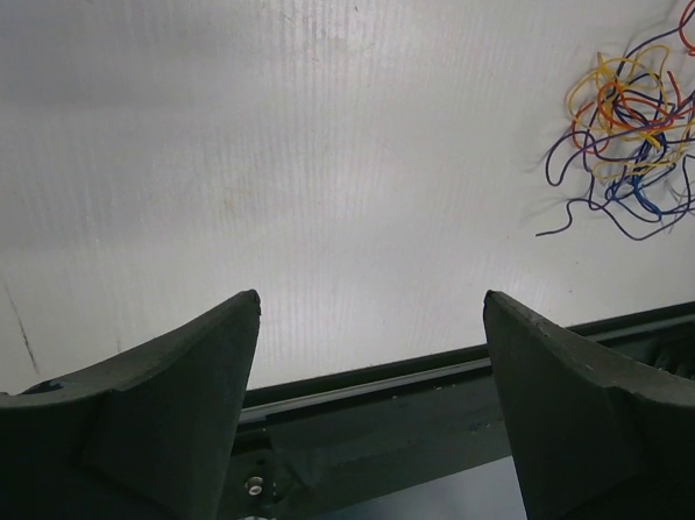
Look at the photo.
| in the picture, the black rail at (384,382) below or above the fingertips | below |
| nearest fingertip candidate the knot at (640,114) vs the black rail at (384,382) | the black rail |
